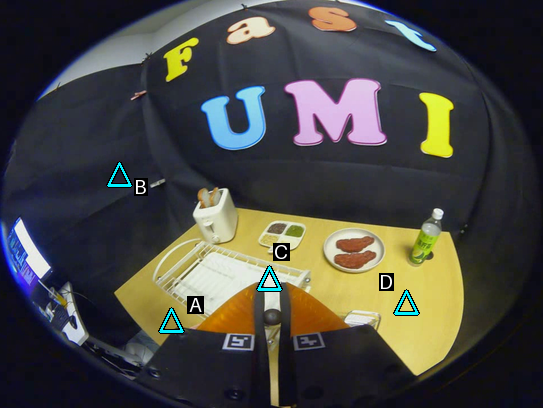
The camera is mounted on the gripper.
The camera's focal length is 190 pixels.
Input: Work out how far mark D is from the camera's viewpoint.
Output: 12.6 in
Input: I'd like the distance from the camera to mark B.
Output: 30.9 in
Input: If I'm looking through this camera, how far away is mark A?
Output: 14.7 in
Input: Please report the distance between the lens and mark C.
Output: 19.3 in
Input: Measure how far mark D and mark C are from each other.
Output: 15.7 in
